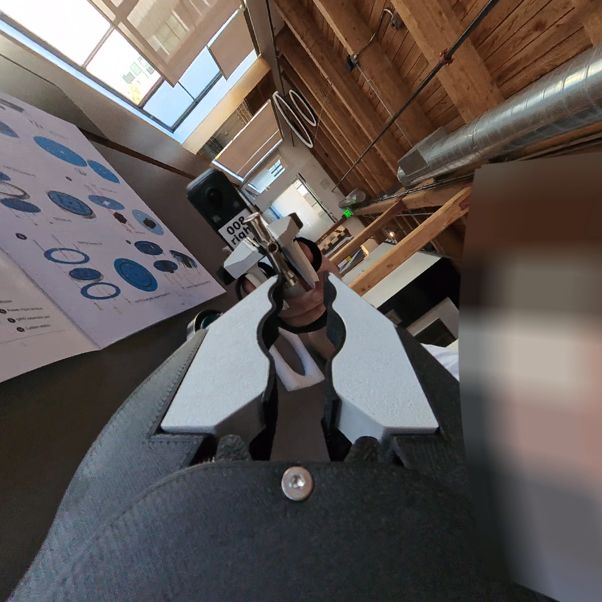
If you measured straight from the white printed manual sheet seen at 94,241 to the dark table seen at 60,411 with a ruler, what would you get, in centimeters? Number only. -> 16
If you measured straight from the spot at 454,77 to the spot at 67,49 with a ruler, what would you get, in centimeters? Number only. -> 442
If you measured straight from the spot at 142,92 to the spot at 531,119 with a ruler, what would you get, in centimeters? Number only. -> 552
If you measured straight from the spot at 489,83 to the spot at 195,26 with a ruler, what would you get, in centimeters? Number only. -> 432
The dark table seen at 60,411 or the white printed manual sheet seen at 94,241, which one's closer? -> dark table
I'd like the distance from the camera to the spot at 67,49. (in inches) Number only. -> 127
